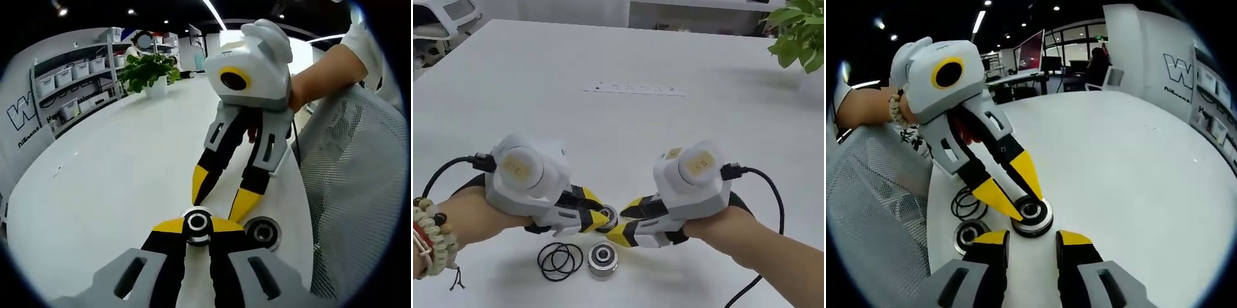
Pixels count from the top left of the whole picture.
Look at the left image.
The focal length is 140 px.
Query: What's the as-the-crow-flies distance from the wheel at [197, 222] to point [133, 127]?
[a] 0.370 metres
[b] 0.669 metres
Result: [a] 0.370 metres
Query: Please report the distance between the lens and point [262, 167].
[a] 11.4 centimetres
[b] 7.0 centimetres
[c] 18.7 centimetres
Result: [a] 11.4 centimetres
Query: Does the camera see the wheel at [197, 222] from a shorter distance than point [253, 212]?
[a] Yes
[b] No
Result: [a] Yes
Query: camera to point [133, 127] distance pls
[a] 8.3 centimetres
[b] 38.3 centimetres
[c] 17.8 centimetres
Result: [b] 38.3 centimetres
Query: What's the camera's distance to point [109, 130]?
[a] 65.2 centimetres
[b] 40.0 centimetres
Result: [b] 40.0 centimetres
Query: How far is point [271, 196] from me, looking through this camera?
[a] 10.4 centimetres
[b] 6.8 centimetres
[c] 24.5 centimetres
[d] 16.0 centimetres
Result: [d] 16.0 centimetres
